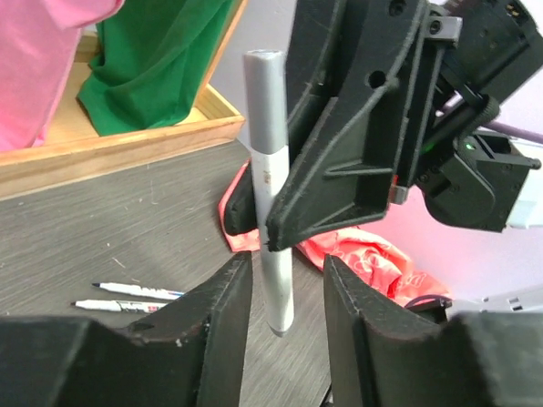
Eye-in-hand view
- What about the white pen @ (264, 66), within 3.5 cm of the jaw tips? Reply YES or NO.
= NO.
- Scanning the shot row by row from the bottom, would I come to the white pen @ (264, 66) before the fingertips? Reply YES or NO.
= NO.
